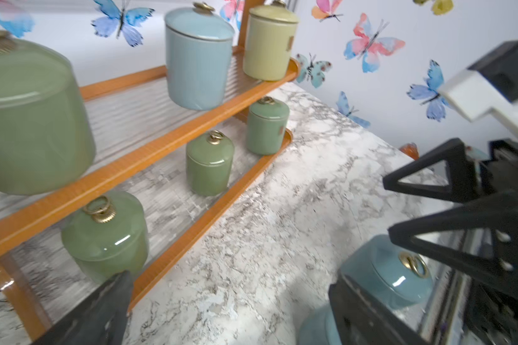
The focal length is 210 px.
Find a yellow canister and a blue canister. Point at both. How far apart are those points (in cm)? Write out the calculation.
Yellow canister: at (273, 22), depth ≈ 29.6 cm
Blue canister: at (199, 34), depth ≈ 21.4 cm
Gap across the image ≈ 11.1 cm
Depth gap = 29.6 − 21.4 = 8.2 cm
Distance = √(gap across the image² + depth gap²) = √(11.1² + 8.2²) = 13.8 cm
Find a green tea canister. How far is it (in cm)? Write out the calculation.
Location: (269, 112)
Edge pixels: (247, 121), (284, 130)
Span in pixels = √((284 − 247)² + (130 − 121)²) = 38 px
True span ≈ 7.4 cm
Depth = focal length × true span / span in pixels = 210 × 7.4 / 38 = 40.9 cm
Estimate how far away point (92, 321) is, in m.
0.07
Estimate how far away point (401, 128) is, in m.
0.64
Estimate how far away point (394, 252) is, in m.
0.27
